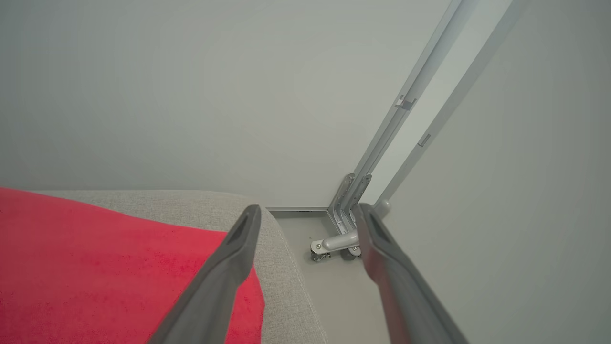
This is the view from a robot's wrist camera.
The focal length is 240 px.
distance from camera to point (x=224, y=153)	21.8in.
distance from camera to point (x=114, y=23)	13.8in.
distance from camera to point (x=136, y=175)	20.7in.
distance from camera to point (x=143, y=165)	20.3in.
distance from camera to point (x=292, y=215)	29.7in.
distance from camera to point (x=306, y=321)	8.5in.
